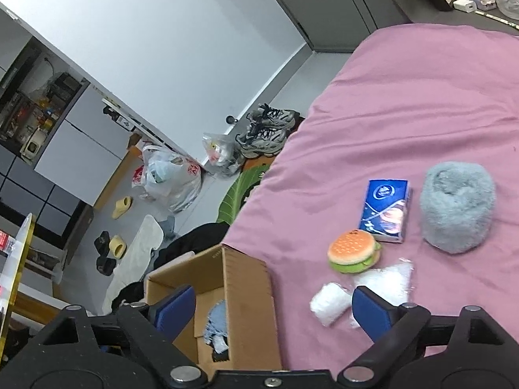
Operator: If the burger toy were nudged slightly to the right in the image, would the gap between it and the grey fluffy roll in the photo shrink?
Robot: Yes.
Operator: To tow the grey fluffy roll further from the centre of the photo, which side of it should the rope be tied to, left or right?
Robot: Right.
